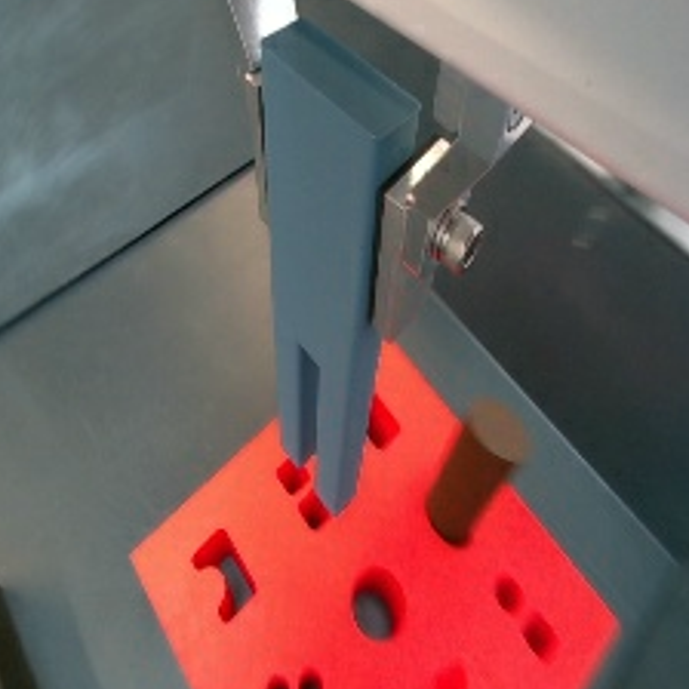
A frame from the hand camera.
Work out which of the point at (669, 293) and the point at (183, 4) is closer to the camera.
=> the point at (669, 293)
What's the depth of the point at (582, 635) in this frame?
=> around 12 inches
Can you tell how far the point at (81, 238) is from the camera?
=> around 18 inches
Let me check the distance from the point at (669, 293) to the point at (582, 635).
=> around 7 inches
Say how far the point at (183, 4) is from the point at (493, 302).
=> around 15 inches
For this image, determine the depth of the point at (493, 302).
=> around 18 inches
distance camera the point at (186, 392)
=> around 16 inches
Find the depth of the point at (115, 281).
=> around 18 inches
